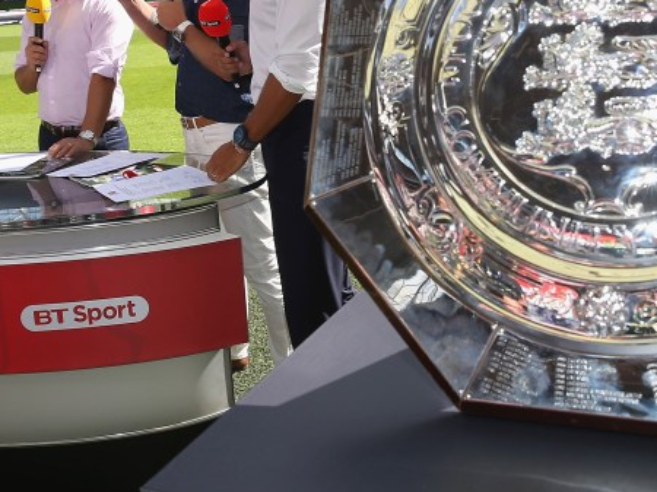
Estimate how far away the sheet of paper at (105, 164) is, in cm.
287.9
